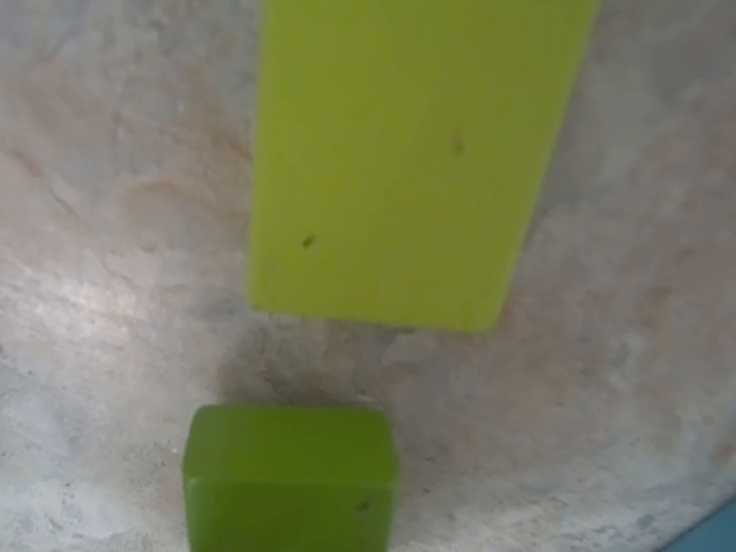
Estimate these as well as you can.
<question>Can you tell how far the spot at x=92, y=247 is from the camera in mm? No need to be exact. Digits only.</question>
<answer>72</answer>
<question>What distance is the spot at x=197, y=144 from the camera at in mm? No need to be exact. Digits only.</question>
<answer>67</answer>
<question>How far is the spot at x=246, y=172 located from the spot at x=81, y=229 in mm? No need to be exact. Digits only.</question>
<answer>25</answer>
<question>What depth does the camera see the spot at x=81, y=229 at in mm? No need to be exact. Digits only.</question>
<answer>70</answer>
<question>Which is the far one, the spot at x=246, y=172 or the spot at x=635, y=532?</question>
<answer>spot at x=635, y=532</answer>
